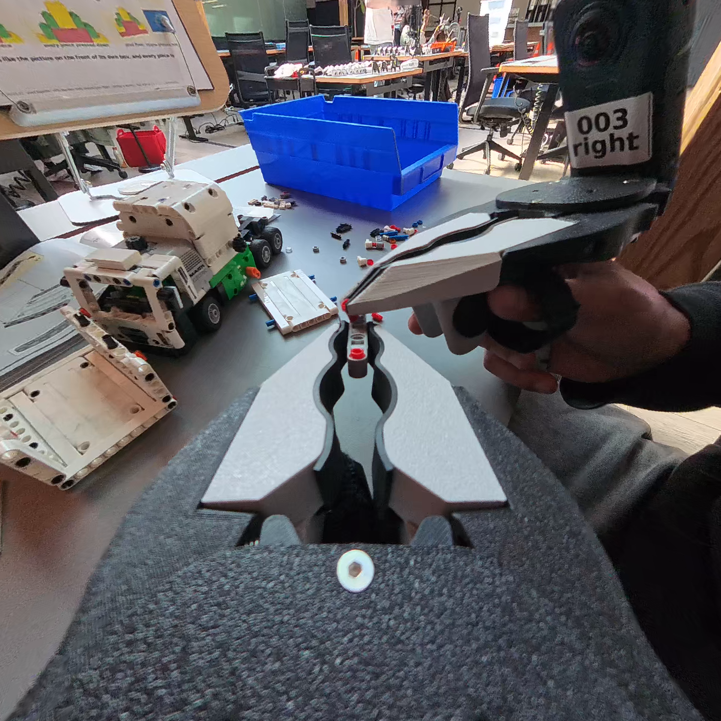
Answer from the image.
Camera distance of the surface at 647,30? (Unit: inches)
4.6 inches
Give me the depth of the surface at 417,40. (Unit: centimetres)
332.0 centimetres
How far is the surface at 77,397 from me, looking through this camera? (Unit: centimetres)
21.0 centimetres
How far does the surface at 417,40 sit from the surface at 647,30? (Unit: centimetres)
468.5 centimetres
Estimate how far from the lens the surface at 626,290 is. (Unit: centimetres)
15.5 centimetres
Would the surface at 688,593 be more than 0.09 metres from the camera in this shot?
yes
